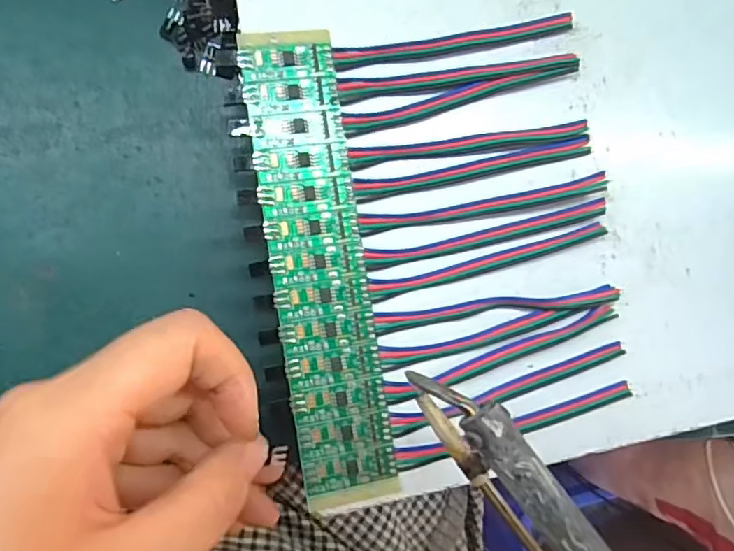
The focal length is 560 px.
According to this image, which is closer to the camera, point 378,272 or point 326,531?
point 378,272

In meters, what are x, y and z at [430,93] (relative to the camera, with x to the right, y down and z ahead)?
(0.024, -0.068, 0.208)

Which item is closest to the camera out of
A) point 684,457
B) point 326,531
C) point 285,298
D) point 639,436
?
point 285,298

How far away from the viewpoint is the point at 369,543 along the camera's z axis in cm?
32.4

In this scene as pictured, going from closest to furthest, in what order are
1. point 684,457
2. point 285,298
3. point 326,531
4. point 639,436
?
point 285,298
point 639,436
point 326,531
point 684,457

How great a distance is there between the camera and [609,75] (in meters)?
0.223

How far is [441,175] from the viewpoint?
0.208 metres

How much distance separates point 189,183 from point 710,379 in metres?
0.223

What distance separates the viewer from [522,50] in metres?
0.218

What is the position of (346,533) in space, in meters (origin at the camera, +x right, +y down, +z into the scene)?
(-0.012, 0.148, 0.322)

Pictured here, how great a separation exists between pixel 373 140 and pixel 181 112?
0.081 m

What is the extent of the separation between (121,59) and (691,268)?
242 mm

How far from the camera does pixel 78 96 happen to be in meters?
0.217

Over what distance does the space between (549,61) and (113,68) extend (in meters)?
0.171

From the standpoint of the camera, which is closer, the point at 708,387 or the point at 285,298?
the point at 285,298

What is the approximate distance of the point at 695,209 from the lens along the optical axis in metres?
0.229

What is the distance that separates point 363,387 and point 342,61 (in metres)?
0.117

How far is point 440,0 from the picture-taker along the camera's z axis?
0.695 ft

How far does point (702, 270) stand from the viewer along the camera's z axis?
8.94 inches

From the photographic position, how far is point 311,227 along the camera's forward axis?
197mm

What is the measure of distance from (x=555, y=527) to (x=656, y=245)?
12.6 centimetres

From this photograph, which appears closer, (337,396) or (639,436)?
(337,396)

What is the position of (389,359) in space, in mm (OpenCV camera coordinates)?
(8, 30, 200)
